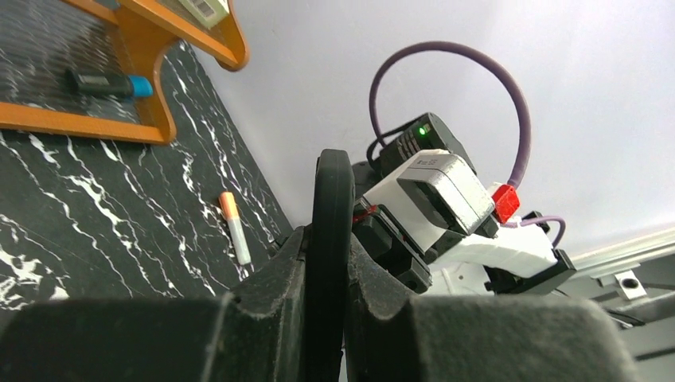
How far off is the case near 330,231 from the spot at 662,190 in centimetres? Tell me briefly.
About 91.2 cm.
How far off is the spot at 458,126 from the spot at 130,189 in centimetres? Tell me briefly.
About 59.4 cm.
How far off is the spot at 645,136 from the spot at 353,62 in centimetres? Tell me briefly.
About 59.3 cm.
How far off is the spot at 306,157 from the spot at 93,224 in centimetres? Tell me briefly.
About 48.0 cm.
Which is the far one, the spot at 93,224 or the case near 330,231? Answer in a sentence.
The more distant is the spot at 93,224.
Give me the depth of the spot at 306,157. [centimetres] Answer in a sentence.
It's about 76.4 cm away.
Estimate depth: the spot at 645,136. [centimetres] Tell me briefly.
Close to 66.8 cm.
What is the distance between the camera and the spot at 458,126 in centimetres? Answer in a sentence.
It's roughly 70.1 cm from the lens.
